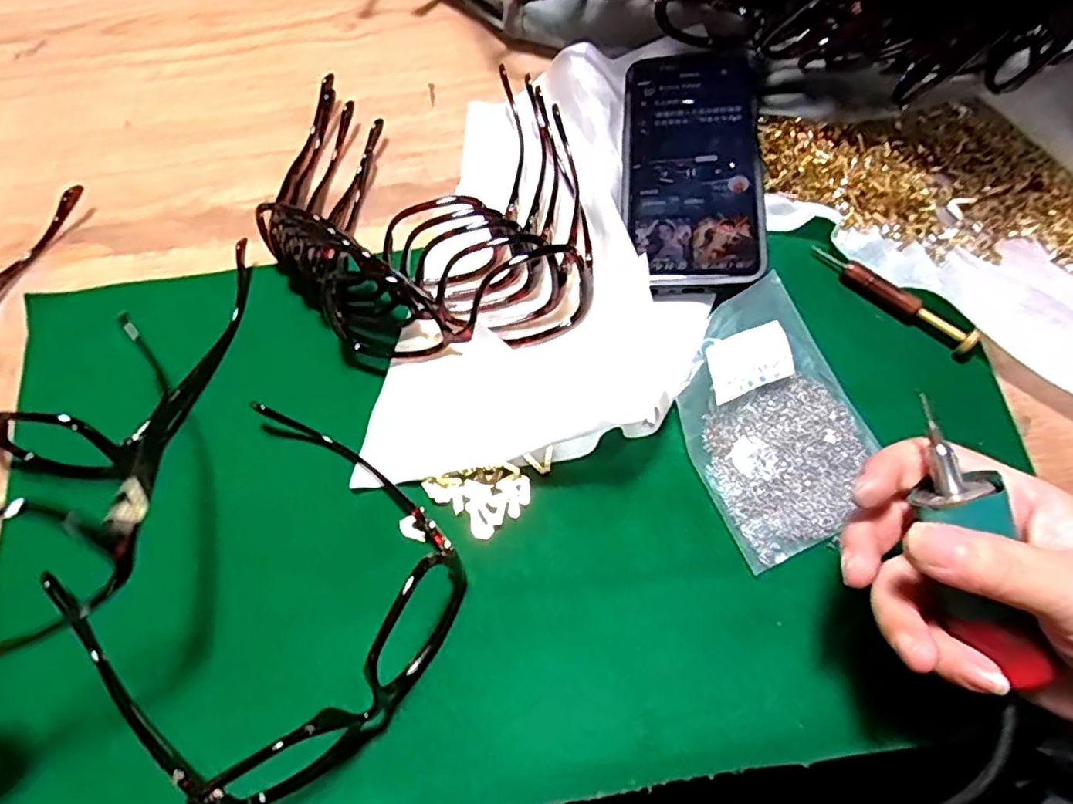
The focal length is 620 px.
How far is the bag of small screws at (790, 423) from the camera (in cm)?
31.5
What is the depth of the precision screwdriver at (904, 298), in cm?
35.0
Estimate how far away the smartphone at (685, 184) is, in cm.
36.0
